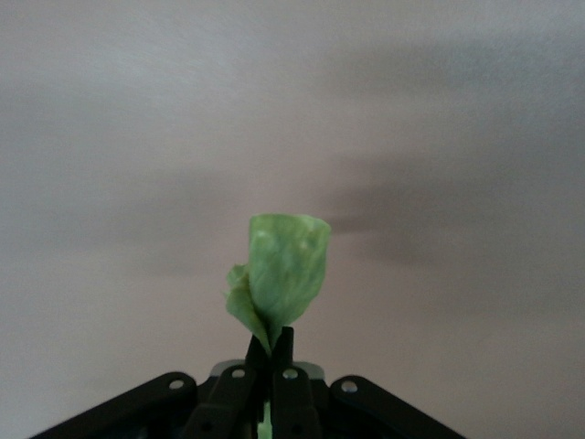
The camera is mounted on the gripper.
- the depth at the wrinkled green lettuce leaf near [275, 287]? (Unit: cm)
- 14.0 cm.
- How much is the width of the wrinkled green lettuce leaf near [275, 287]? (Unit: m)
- 0.033 m.
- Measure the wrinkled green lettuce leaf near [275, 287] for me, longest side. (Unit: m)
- 0.050 m.
